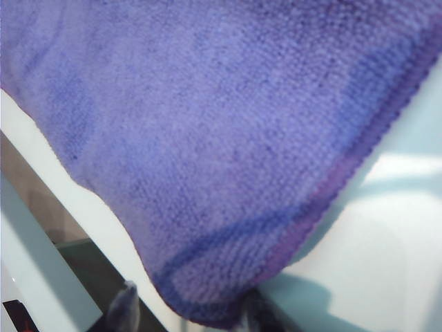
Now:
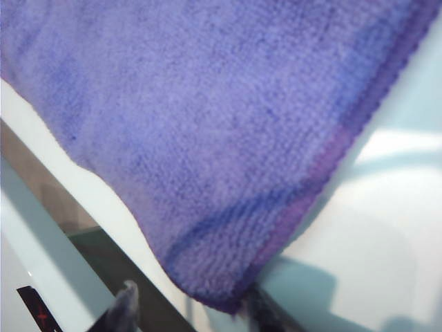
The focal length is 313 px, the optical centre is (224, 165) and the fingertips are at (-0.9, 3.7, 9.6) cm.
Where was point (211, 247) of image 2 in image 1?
[203, 277]
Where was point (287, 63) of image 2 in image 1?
[287, 105]
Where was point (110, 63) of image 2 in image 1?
[117, 88]
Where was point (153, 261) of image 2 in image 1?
[148, 284]
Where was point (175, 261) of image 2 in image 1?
[170, 287]
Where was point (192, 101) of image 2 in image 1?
[194, 131]
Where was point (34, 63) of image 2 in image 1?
[41, 81]
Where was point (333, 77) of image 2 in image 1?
[330, 121]
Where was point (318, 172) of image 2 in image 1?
[311, 211]
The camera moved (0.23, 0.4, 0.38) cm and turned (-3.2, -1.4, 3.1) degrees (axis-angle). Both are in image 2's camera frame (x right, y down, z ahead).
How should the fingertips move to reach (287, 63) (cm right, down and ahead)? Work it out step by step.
Match in image 1: (287, 105)
Lens distortion: small
Corrected for the turn = (287, 105) rotated by (3.2, 1.4, -3.1) degrees = (292, 83)
Shift in y = 83 - 63 = 20 px
Pixels from centre = 83 - 165 = -82 px
Depth = (focal length · move down - pixels from centre · move ahead) / shift = (313 · 0.4 - (-82) · 0.38) / 20 = (125.2 - (-31.16)) / 20 = 156.36 / 20 = 7.8 cm
Right of the camera = (x - centre x) · depth / focal length = (287 - 224) · 7.8 / 313 = 1.6 cm
Down from the camera = (y - centre y) · depth / focal length = (63 - 165) · 7.8 / 313 = -2.5 cm
Offset = (right, down, depth) - fingertips = (1.6, -2.5, 7.8) - (-0.9, 3.7, 9.6) = (2.5, -6.2, -1.8) cm
If I closed now, would that point be between the fingertips? no
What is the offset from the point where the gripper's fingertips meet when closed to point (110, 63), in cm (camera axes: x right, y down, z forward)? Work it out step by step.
Match in image 1: (117, 88)
Lens distortion: small, but the parallax is too slight for a reliable depth
Depth by eye ≈ 12.6 cm
Right of the camera = (x - centre x) · depth / focal length = (110 - 224) · 12.6 / 313 = -4.6 cm
Down from the camera = (y - centre y) · depth / focal length = (63 - 165) · 12.6 / 313 = -4.1 cm
Offset = (right, down, depth) - fingertips = (-4.6, -4.1, 12.6) - (-0.9, 3.7, 9.6) = (-3.7, -7.8, 3.0) cm
If I closed now, would that point be between the fingertips? no
